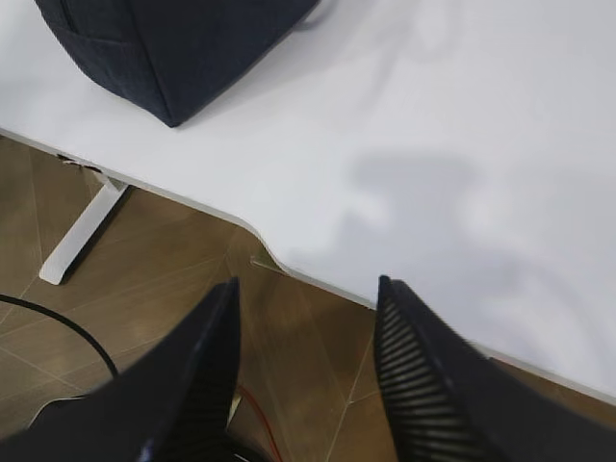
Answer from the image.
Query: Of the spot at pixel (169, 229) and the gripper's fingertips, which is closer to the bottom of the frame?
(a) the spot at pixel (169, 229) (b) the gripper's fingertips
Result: b
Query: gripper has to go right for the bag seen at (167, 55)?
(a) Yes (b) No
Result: b
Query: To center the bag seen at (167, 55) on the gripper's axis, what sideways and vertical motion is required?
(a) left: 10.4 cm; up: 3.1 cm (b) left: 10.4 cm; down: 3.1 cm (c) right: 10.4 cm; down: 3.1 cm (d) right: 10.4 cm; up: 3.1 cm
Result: a
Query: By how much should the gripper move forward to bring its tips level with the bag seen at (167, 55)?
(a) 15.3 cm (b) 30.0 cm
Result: b
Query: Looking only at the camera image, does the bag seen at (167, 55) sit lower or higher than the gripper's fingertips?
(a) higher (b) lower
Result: a
